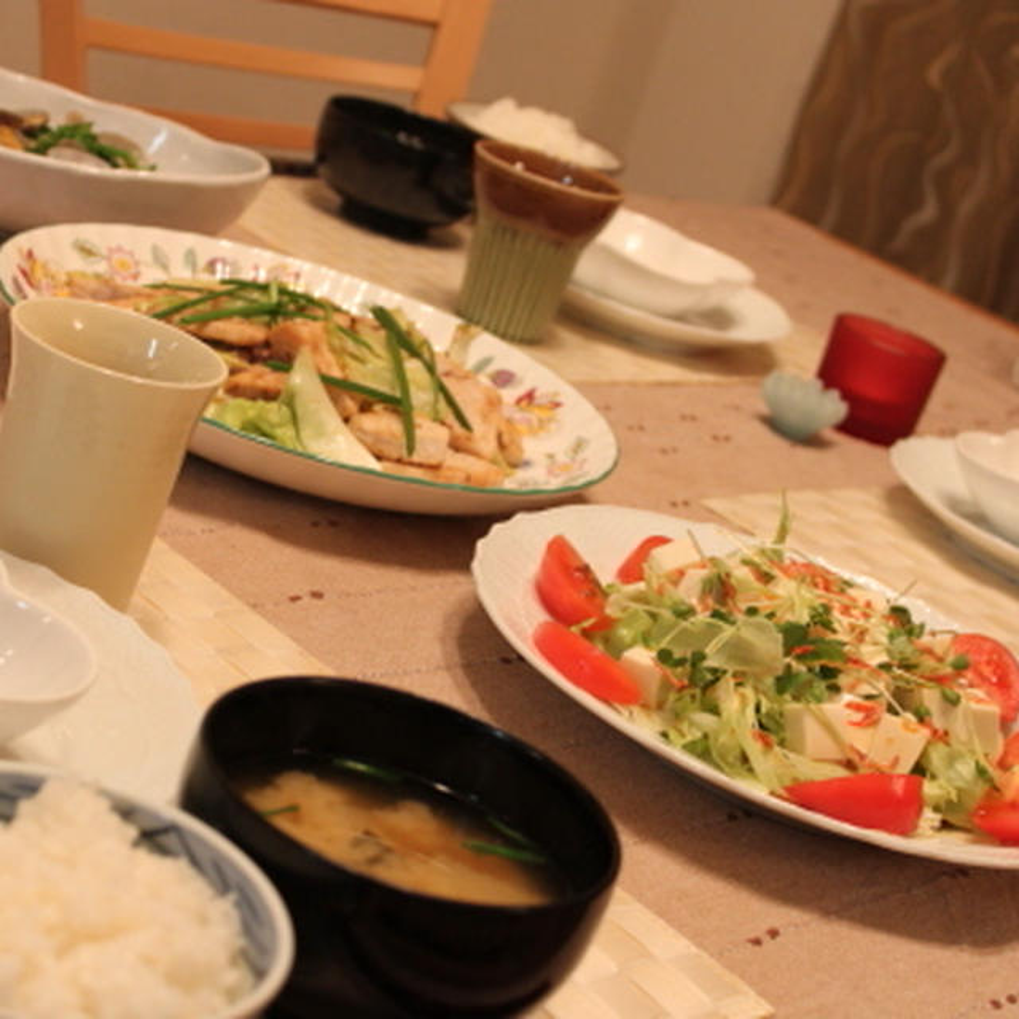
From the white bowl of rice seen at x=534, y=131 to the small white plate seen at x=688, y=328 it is twenty-seven centimetres.
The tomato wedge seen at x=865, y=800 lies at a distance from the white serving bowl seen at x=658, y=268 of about sixty-eight centimetres.
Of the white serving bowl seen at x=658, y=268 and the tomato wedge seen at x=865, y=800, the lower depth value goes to the tomato wedge.
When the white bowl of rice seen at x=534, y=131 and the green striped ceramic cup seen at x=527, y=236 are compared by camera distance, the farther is the white bowl of rice.
